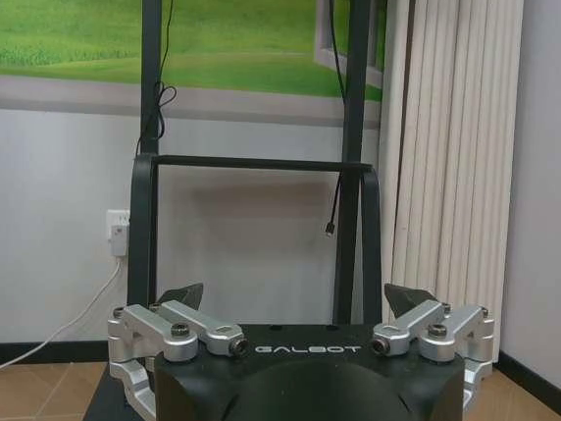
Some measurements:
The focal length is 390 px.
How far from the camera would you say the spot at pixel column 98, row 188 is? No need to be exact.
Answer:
102 cm
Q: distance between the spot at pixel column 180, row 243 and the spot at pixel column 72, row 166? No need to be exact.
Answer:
35 cm
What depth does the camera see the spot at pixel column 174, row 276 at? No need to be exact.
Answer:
109 cm
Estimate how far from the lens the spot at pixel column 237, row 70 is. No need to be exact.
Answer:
104 cm
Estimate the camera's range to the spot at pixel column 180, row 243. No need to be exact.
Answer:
108 cm
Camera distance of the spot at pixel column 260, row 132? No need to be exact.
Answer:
108 cm
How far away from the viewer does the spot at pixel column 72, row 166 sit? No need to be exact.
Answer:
100 cm
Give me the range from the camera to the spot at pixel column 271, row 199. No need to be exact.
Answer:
110 cm
